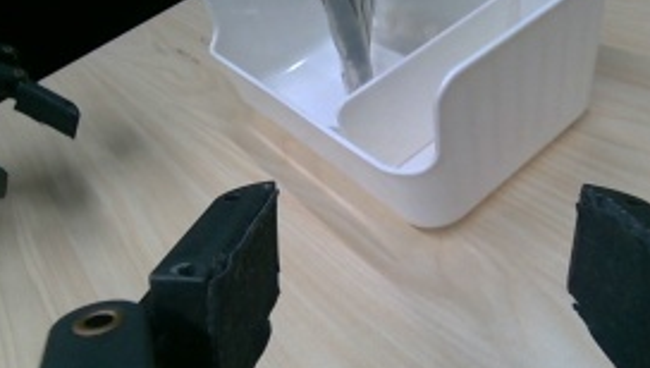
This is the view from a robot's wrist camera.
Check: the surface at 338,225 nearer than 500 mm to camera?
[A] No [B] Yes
[B]
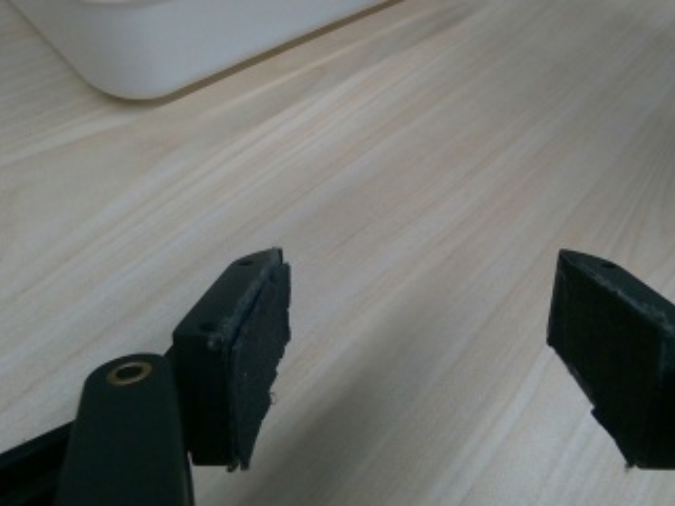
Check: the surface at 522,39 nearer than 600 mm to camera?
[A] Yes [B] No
[A]
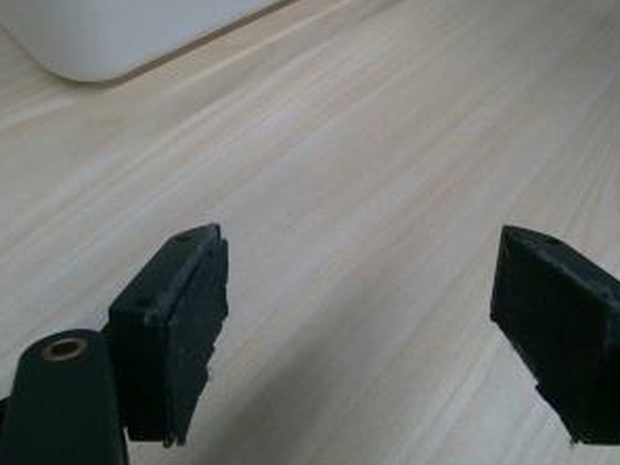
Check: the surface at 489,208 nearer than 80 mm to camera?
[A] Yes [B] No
[B]
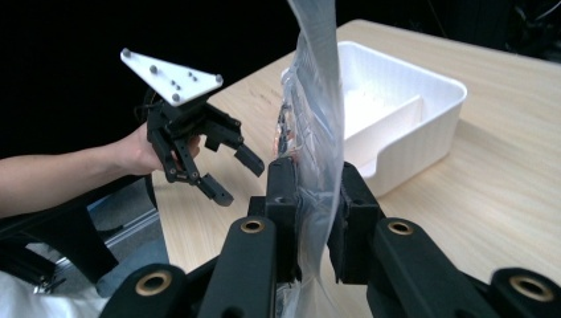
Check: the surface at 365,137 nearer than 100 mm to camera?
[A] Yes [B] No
[B]
